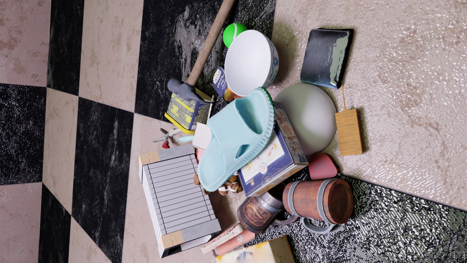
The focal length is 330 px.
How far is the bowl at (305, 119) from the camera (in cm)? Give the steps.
Endpoints: (290, 85), (325, 148)
Actual size ≈ 14.4 cm
Size in the image = sqrt((325 - 290)^2 + (148 - 85)^2) = 72 px
Depth = focal length * actual size / size in the image = 330 * 14.4 / 72 = 66.0 cm
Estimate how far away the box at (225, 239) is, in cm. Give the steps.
Endpoints: (201, 251), (244, 228)
Actual size ≈ 12.3 cm
Size in the image = sqrt((244 - 201)^2 + (251 - 228)^2) = 49 px
Depth = focal length * actual size / size in the image = 330 * 12.3 / 49 = 82.8 cm
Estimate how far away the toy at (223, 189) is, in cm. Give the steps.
Endpoints: (194, 184), (241, 185)
Actual size ≈ 11.7 cm
Size in the image = sqrt((241 - 194)^2 + (185 - 184)^2) = 47 px
Depth = focal length * actual size / size in the image = 330 * 11.7 / 47 = 82.1 cm
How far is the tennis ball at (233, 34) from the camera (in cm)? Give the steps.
Endpoints: (225, 45), (245, 26)
Actual size ≈ 6.8 cm
Size in the image = sqrt((245 - 225)^2 + (45 - 26)^2) = 28 px
Depth = focal length * actual size / size in the image = 330 * 6.8 / 28 = 80.1 cm
